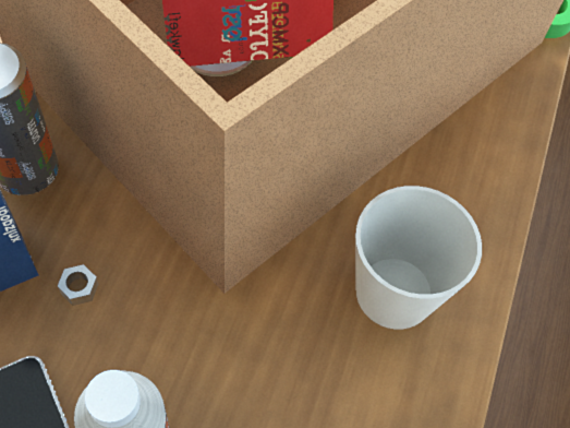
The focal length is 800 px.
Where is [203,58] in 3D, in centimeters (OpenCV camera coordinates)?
(-6.5, -12.3, 63.3)

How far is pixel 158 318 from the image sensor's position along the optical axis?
61.3 cm

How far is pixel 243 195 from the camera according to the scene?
518mm

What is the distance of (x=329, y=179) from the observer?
0.616 meters

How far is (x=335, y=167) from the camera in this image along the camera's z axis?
0.605 metres

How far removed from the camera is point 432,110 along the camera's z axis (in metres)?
0.679

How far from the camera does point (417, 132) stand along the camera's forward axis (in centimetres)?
69.4

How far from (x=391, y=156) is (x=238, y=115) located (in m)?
0.274

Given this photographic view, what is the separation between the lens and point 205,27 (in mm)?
617

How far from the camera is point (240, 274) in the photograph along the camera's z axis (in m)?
0.622

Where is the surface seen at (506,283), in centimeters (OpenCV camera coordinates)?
(17.8, 5.6, 64.8)

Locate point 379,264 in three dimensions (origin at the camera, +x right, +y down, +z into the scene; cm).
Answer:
(7.6, 4.1, 64.4)

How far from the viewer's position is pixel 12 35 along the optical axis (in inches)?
25.94
